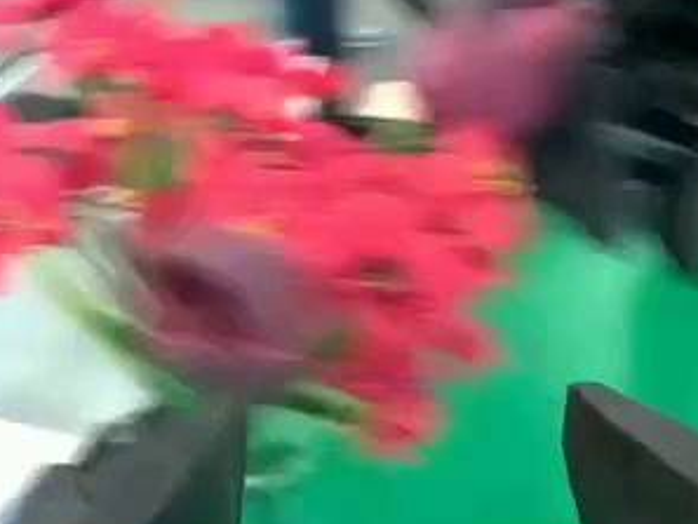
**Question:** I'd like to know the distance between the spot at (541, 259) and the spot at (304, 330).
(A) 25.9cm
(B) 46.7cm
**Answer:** (B)

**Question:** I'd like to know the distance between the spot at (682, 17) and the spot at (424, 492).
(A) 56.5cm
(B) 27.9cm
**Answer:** (B)

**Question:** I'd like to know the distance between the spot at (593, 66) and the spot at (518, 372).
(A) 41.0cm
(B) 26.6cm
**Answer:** (B)

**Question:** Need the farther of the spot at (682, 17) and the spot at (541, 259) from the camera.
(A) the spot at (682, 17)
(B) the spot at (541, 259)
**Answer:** (B)

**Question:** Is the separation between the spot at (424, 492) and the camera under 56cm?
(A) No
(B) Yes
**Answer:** (B)

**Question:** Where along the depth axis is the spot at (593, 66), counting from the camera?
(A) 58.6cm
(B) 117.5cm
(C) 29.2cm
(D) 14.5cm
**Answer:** (C)

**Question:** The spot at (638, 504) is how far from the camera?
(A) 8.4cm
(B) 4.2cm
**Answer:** (A)

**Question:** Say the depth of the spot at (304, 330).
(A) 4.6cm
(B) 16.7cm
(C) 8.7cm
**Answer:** (B)

